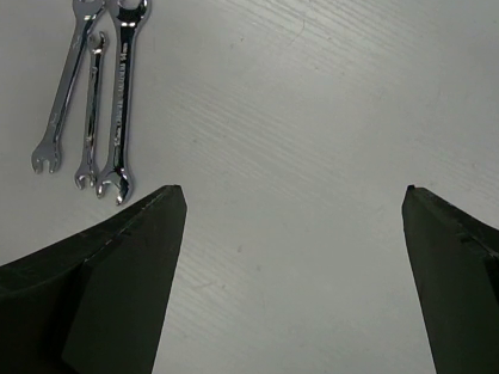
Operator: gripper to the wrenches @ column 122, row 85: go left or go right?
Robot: left
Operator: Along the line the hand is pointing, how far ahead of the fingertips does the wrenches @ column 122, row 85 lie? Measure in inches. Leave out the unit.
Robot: 5.9
